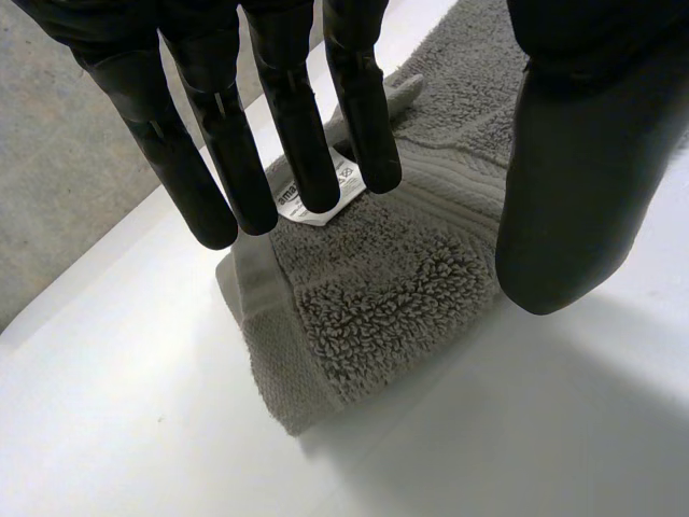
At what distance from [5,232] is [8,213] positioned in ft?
0.078

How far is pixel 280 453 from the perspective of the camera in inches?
5.96

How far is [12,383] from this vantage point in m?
0.360

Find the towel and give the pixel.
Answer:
(377, 292)

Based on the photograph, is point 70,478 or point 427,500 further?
point 70,478

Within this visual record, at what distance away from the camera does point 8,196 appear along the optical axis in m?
0.506

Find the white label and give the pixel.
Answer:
(348, 181)

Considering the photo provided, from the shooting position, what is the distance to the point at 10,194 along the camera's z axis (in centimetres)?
50.6

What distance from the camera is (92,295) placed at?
398mm

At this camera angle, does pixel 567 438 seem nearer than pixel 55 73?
Yes

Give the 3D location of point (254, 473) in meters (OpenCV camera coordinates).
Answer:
(-0.033, 0.076, 0.152)

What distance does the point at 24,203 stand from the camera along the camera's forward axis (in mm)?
516

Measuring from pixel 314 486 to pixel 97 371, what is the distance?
8.18 inches

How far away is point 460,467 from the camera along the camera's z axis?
0.394 feet

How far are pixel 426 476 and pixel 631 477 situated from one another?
2.01 inches

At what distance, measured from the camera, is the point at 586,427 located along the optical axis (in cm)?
11.3

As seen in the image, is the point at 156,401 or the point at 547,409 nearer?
the point at 547,409

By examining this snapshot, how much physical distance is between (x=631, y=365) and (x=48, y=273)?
64.2 cm

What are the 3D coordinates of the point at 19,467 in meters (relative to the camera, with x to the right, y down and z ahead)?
(-0.193, 0.122, 0.249)
